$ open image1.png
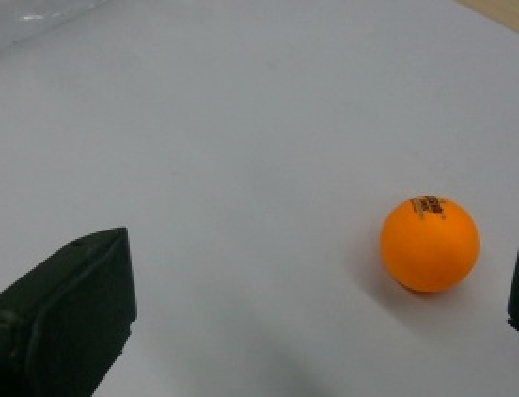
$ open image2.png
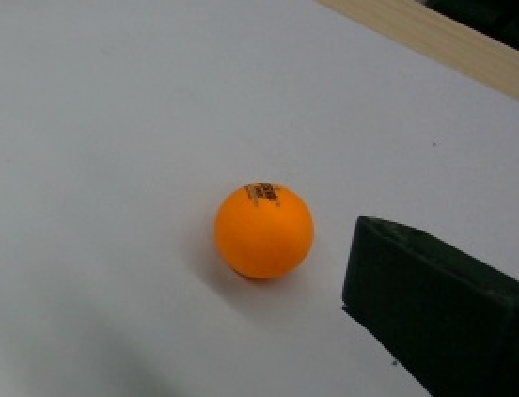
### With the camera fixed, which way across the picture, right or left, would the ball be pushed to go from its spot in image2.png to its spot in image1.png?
right

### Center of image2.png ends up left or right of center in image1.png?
right

